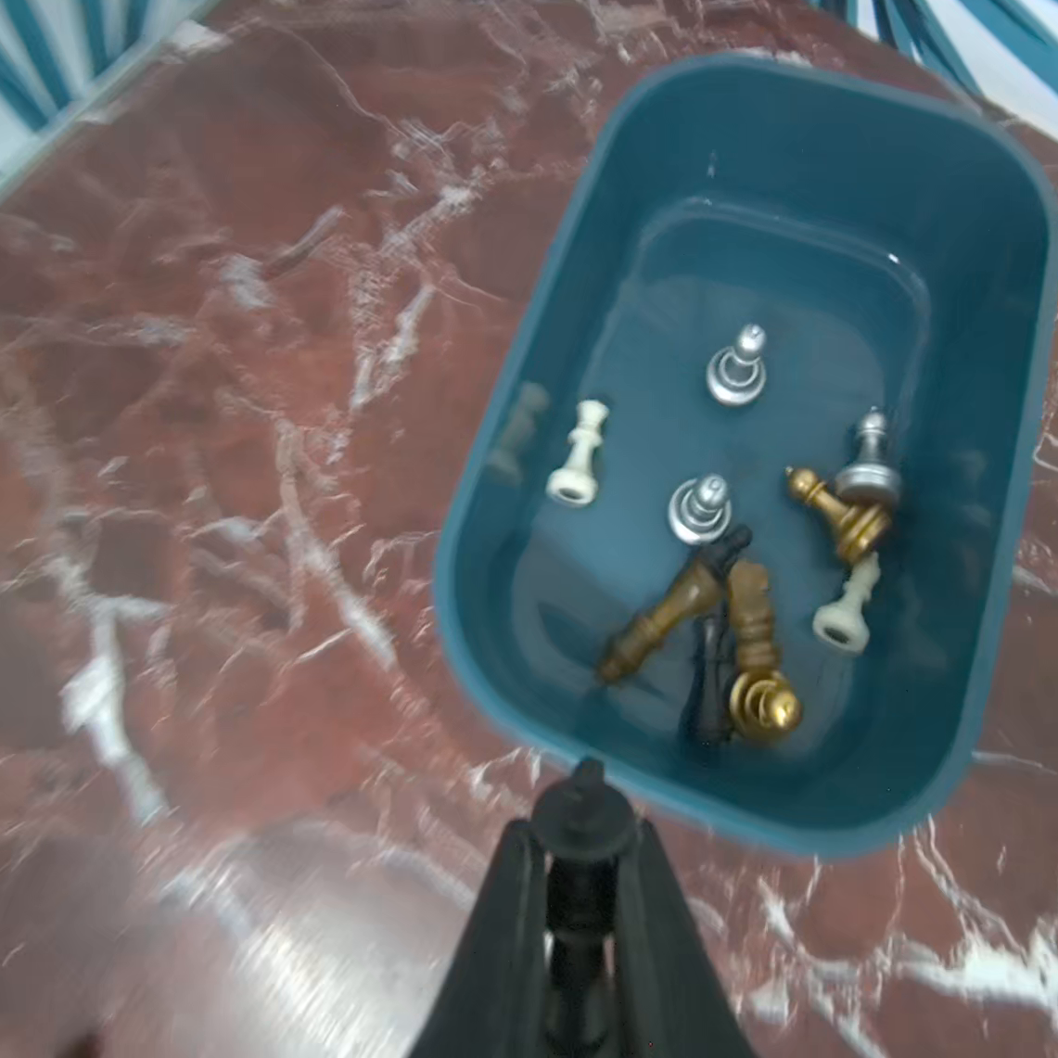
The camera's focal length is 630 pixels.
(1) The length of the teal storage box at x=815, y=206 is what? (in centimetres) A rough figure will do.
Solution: 25 cm.
